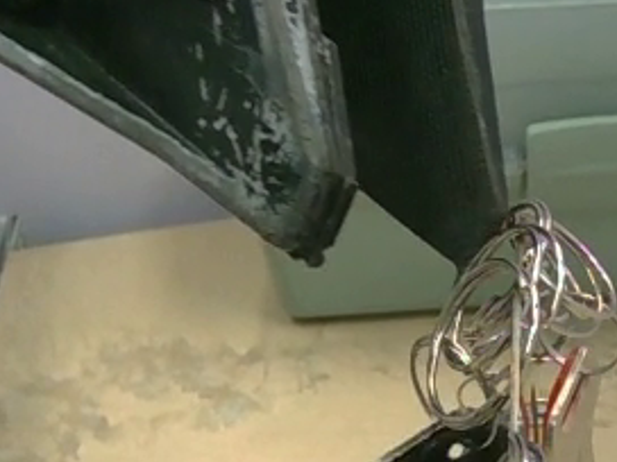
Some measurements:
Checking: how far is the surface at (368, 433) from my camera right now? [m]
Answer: 0.545 m.
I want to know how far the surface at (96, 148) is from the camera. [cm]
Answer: 79.1 cm.
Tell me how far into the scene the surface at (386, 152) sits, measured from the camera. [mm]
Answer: 164 mm.
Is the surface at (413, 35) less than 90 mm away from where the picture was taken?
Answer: No.
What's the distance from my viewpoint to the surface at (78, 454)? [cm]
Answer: 56.7 cm.
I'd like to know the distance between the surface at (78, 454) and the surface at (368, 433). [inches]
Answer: 6.3 in.
